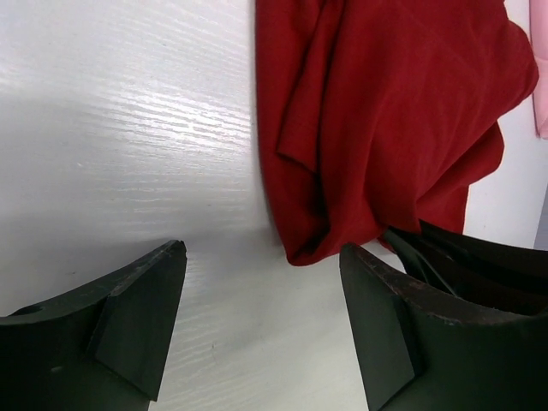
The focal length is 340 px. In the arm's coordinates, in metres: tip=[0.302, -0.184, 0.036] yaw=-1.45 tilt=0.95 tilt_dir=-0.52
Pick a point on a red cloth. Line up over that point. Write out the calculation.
Red cloth: pixel (383, 94)
Going straight down, the gripper lands at: (231, 235)
Error right in the picture ≈ 0.067 m
Error up in the picture ≈ 0.070 m
Picture right, in the arm's axes = (cos(yaw), sin(yaw)) = (cos(-1.45), sin(-1.45)) = (0.121, -0.993)
Picture up, in the arm's axes = (-sin(yaw), cos(yaw)) = (0.993, 0.121)
Move = error right * picture right + error up * picture up = 0.067 * (0.121, -0.993) + 0.070 * (0.993, 0.121) = (0.078, -0.058) m
Target = tip + move = (0.302, -0.184) + (0.078, -0.058) = (0.380, -0.242) m
Length of the move = sqrt(0.078^2 + (-0.058)^2) = 0.097 m
Lined up before the move (within 0.02 m)? 0.097 >= 0.02, so no
